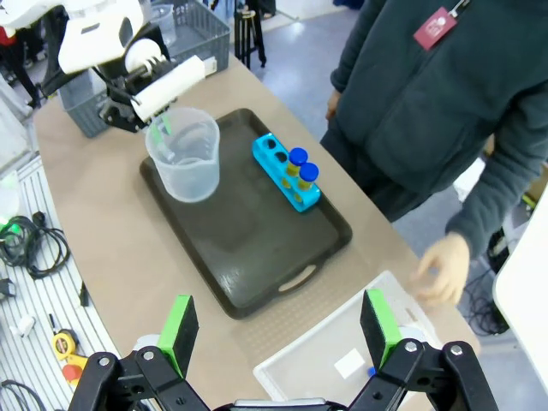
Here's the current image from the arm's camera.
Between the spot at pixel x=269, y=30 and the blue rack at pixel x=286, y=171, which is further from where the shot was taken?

the spot at pixel x=269, y=30

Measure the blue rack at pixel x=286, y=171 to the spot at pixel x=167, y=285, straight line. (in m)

0.315 m

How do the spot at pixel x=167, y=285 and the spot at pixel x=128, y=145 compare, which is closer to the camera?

the spot at pixel x=167, y=285

